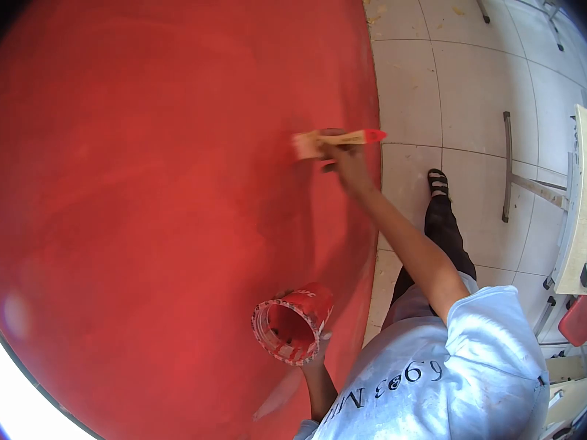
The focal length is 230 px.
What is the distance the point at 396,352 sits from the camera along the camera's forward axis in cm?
26.6

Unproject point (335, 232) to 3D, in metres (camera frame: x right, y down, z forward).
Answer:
(0.115, 0.035, 0.616)

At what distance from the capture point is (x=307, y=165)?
444 mm

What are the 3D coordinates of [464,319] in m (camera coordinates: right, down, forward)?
(0.202, 0.114, 0.190)

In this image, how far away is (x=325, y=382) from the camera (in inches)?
12.38

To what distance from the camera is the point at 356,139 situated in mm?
347

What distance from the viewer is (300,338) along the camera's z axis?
11.22 inches

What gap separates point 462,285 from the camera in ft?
0.87

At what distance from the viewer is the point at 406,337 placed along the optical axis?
285 millimetres

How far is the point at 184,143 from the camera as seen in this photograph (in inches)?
9.11

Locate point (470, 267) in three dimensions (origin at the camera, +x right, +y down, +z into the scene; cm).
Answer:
(45.2, 11.7, 43.9)

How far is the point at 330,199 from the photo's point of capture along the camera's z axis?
56.4 cm
